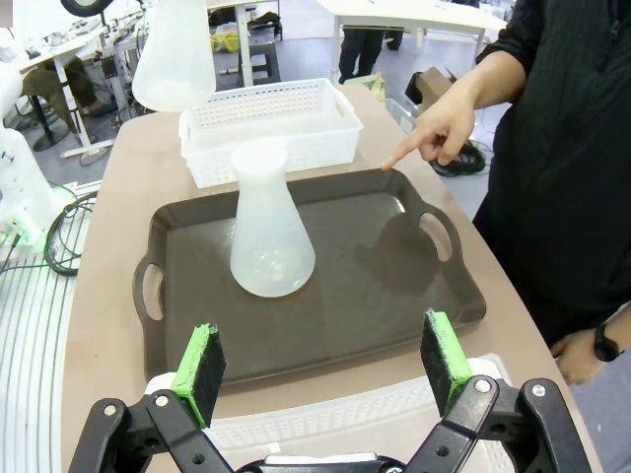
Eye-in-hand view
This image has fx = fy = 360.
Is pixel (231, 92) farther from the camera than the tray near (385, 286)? yes
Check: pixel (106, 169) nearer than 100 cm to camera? yes
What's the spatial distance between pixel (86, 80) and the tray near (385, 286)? about 317.8 cm
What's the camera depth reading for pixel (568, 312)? about 45.0 cm
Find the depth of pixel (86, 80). about 236.8 cm
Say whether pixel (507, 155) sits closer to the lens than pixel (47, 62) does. yes
